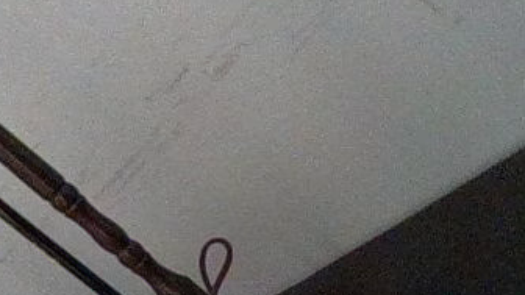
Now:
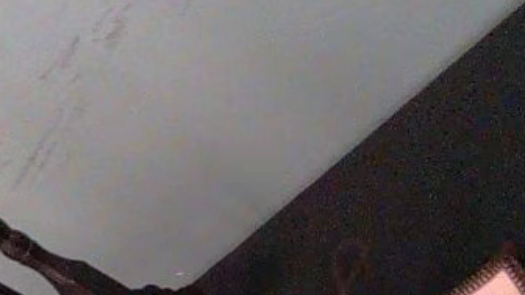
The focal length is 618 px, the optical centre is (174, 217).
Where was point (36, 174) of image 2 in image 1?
[121, 186]
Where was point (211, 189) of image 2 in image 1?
[286, 223]
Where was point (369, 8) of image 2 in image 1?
[469, 75]
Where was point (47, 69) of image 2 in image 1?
[153, 91]
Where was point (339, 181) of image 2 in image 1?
[415, 233]
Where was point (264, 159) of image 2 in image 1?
[342, 202]
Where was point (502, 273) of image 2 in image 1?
out of view
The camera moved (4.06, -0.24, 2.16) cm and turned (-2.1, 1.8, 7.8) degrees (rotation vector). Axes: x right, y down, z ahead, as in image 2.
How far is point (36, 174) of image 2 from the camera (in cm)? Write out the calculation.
In image 1: (121, 186)
Lens distortion: small
Corrected for the turn = (121, 186) rotated by (2.1, -1.8, -7.8) degrees = (96, 172)
Disparity in x = 96 − 36 = 60 px
Pixels from centre = 96 − 174 = -78 px
Depth = (focal length × move right − pixels from centre × move ahead) / disparity = (618 × 4.06 − (-78) × 2.16) / 60 = (2509.08 − (-168.48)) / 60 = 2677.56 / 60 = 44.6 cm
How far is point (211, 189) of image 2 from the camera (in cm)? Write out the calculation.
In image 1: (286, 223)
Lens distortion: small
Corrected for the turn = (286, 223) rotated by (2.1, -1.8, -7.8) degrees = (264, 187)
Disparity in x = 264 − 211 = 53 px
Pixels from centre = 264 − 174 = 90 px
Depth = (focal length × move right − pixels from centre × move ahead) / disparity = (618 × 4.06 − 90 × 2.16) / 53 = (2509.08 − 194.4) / 53 = 2314.68 / 53 = 43.7 cm
